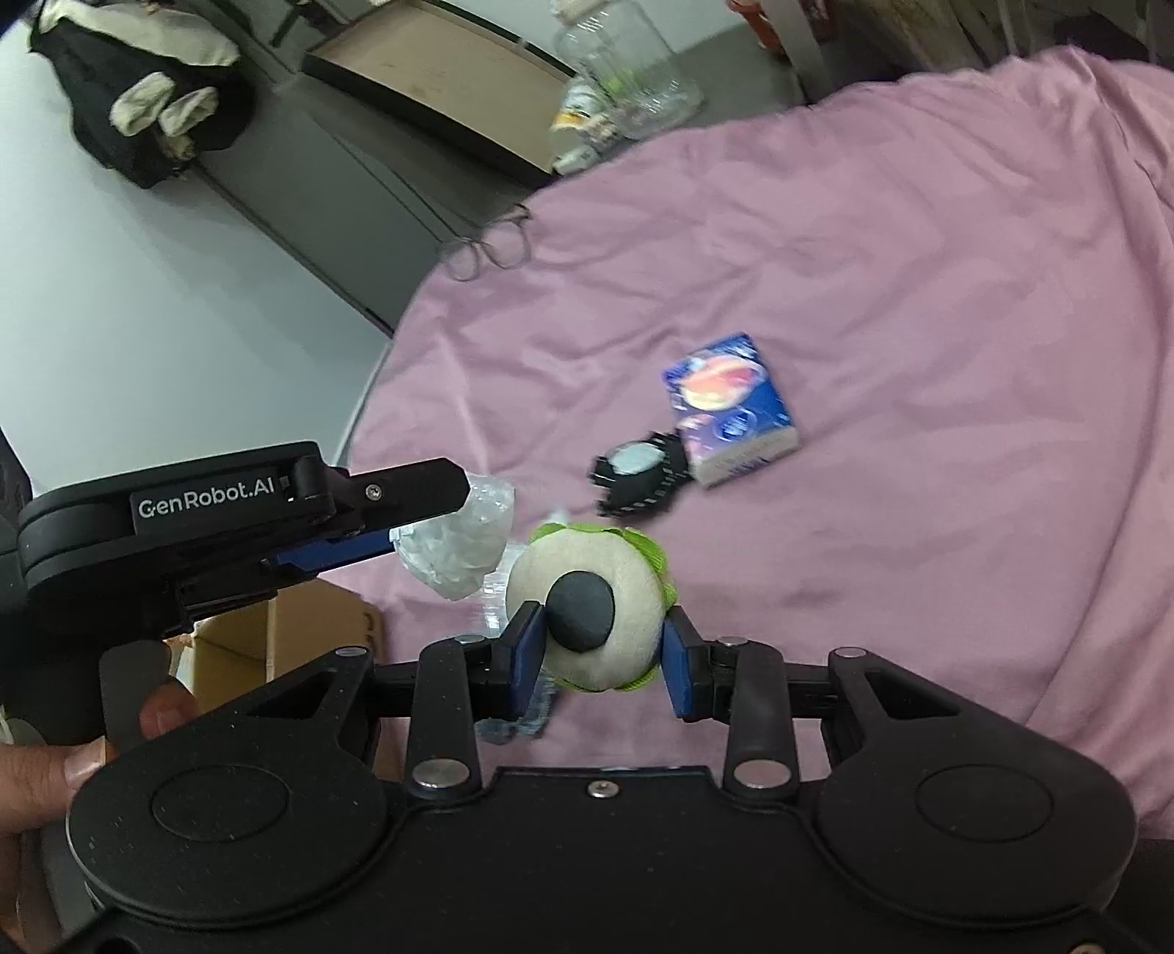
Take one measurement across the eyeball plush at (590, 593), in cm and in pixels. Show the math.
Physical size ≈ 4.3 cm
Edges: (565, 683), (610, 526)
Size in the image = sqrt((610 - 565)^2 + (683 - 526)^2) = 163 px
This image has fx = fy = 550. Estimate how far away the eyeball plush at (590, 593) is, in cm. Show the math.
Distance = focal length * physical size / size in the image = 550 * 4.3 / 163 = 14.5 cm
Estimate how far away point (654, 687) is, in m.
0.24
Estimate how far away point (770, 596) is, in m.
0.22
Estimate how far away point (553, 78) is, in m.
0.77
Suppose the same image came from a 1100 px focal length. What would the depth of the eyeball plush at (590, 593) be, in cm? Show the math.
Distance = focal length * physical size / size in the image = 1100 * 4.3 / 163 = 29.0 cm
